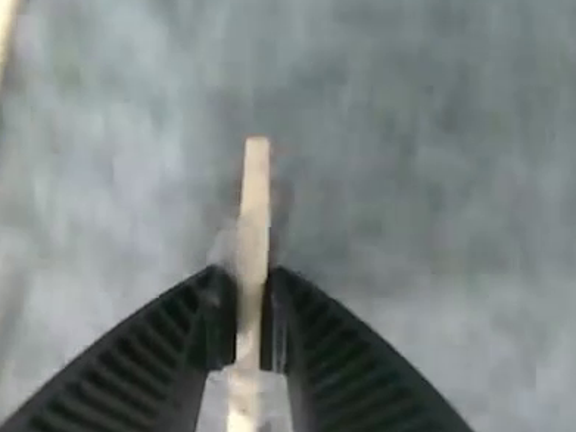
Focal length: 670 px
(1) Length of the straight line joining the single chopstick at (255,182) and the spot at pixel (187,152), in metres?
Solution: ~0.017 metres
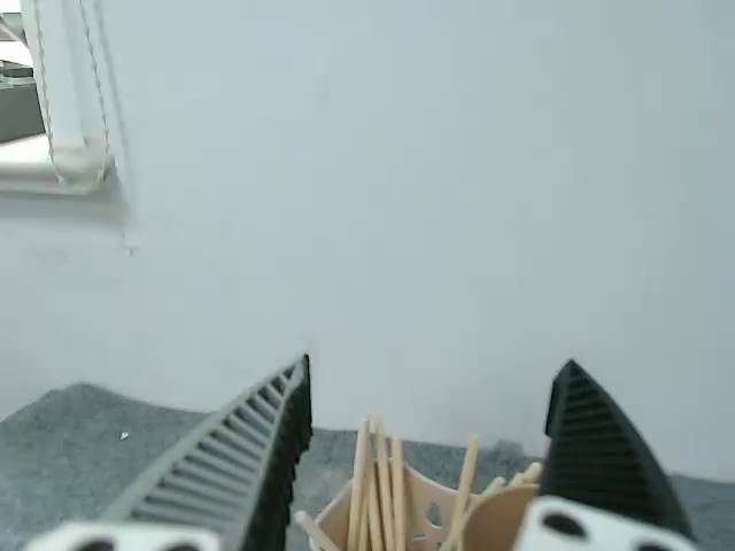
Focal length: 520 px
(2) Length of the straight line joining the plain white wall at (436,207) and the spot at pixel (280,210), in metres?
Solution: ~0.137 metres
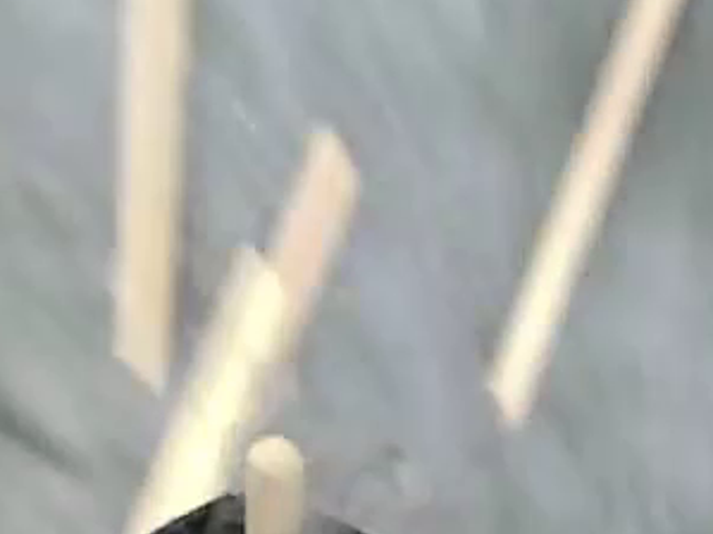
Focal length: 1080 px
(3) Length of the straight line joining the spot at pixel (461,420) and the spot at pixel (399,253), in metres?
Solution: ~0.040 metres
